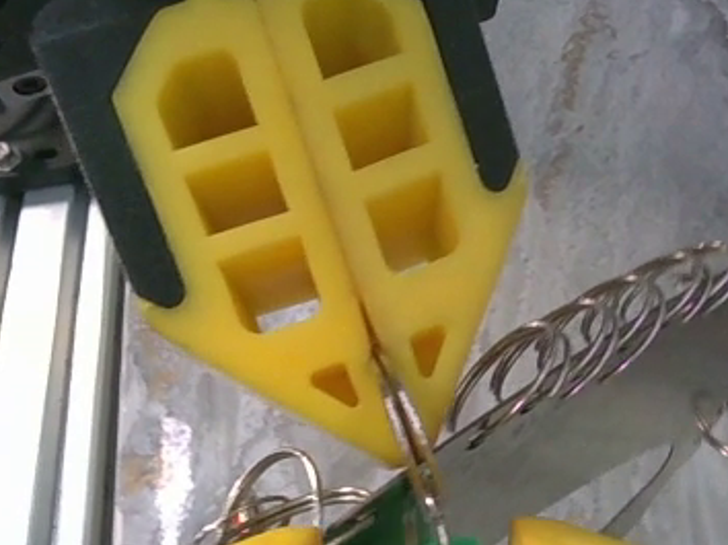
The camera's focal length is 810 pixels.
1. Please tell me the depth of the point at 418,167 as seen from the camera. (Unit: cm) Roughly is fine.
10
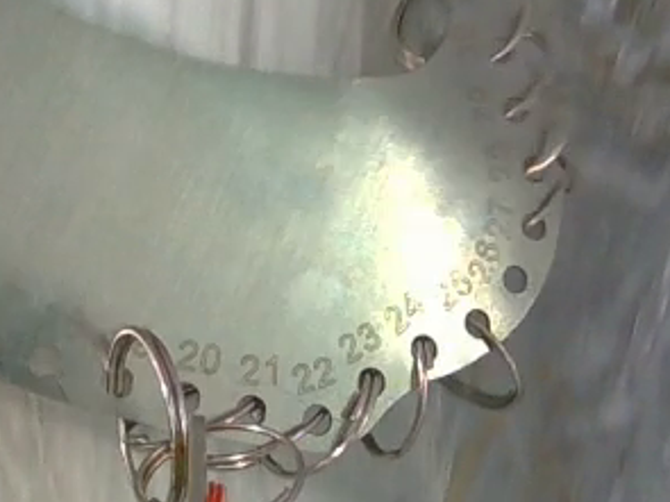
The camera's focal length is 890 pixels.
2. Please tell me the depth of the point at 459,275 as seen from the camera. (Unit: cm) Roughly is fine.
16
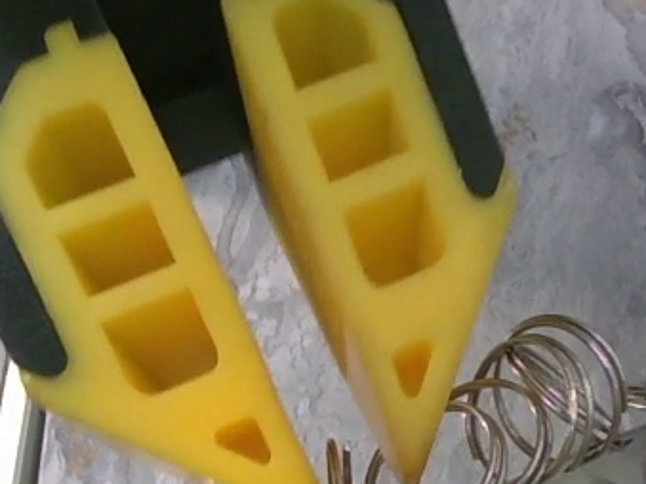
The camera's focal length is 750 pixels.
3. Please tell me the depth of the point at 267,395 as seen from the camera. (Unit: cm) Roughly is fine.
8
